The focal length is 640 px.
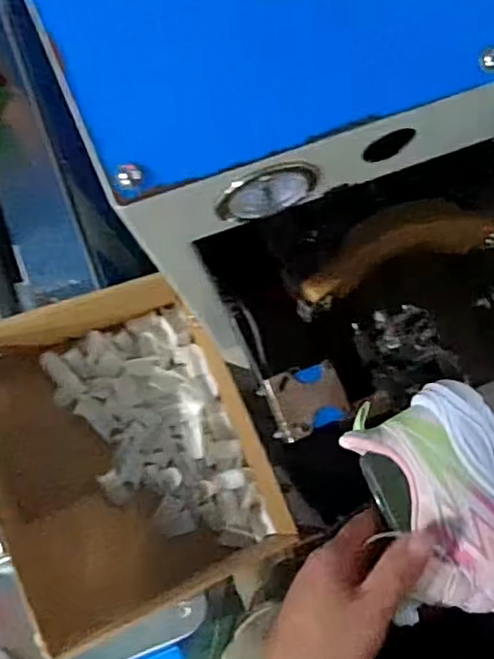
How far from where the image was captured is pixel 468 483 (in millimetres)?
413

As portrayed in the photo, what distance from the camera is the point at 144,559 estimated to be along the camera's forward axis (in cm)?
70.7

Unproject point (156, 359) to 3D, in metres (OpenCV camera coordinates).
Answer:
(-0.100, 0.038, 0.761)

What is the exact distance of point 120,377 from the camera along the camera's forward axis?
756 millimetres

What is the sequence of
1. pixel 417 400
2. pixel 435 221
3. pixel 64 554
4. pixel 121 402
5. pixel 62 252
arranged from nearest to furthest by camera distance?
pixel 417 400 < pixel 435 221 < pixel 64 554 < pixel 121 402 < pixel 62 252

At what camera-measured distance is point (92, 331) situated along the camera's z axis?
0.76 meters

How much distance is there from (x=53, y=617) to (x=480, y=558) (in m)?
0.45

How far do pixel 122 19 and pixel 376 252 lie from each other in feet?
1.10

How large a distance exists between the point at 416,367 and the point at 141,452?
32.6cm

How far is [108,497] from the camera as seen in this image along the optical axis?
0.73 m

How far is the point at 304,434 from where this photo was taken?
20.99 inches

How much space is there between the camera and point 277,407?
0.53 metres

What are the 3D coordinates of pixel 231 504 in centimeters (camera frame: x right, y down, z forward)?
(-1.5, 20.2, 72.6)

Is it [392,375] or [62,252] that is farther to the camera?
[62,252]

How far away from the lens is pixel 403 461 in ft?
1.40

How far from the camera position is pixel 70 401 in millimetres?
741

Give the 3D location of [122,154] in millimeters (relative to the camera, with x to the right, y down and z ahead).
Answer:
(-52, -76, 295)

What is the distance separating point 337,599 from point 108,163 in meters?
0.28

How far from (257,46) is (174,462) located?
1.737ft

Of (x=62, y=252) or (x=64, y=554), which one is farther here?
(x=62, y=252)

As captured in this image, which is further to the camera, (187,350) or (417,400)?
(187,350)

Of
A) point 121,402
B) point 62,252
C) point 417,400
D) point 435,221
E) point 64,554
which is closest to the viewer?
point 417,400

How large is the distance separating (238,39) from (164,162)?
0.205ft
